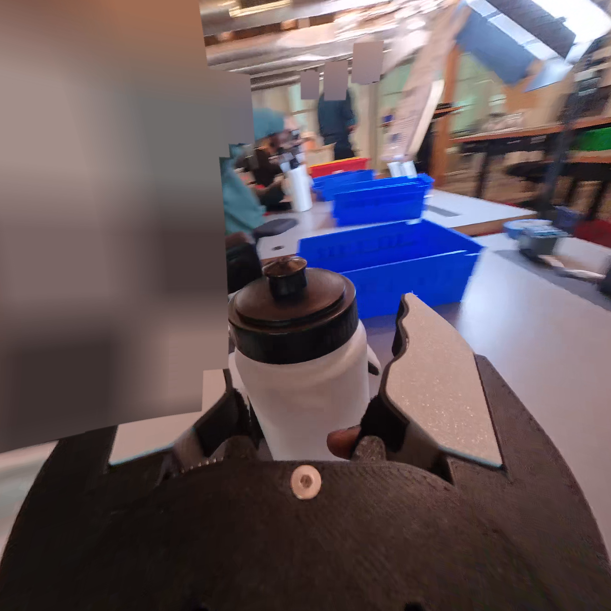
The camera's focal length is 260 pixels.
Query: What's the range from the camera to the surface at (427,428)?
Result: 0.064 metres.
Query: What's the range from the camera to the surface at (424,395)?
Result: 0.072 metres.
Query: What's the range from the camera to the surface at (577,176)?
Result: 1.622 metres.
